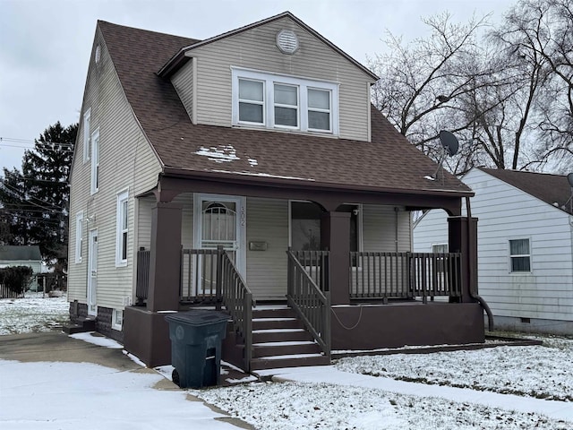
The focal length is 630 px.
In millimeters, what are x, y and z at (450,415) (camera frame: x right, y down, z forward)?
(1679, 2045, 6406)

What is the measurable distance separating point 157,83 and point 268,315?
5929 millimetres

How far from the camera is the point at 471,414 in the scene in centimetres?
646

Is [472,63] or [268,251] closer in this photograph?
[268,251]

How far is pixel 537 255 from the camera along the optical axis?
16.2 m

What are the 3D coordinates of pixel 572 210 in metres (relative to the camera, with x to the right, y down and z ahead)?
(7.07, -0.12, 15.48)

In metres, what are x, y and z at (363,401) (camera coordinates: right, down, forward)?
(0.86, 2.09, 7.00)

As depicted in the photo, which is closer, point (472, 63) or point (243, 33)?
point (243, 33)

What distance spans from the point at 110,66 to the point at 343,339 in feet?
27.4

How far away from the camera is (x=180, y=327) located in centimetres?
871

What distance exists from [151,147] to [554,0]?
22.4m

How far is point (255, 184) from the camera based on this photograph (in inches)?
439

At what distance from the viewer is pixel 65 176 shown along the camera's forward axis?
182ft

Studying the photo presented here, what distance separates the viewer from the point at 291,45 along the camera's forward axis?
1366 centimetres

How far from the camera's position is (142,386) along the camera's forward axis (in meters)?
8.55

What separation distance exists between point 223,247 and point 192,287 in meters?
1.11

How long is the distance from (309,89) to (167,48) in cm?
394

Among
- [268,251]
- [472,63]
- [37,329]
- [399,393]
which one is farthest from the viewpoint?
[472,63]

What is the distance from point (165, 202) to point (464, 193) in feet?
20.2

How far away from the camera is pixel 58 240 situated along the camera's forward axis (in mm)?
55844

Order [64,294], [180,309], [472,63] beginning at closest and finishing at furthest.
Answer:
[180,309], [472,63], [64,294]

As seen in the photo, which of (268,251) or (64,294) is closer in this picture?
(268,251)

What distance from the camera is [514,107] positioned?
101ft
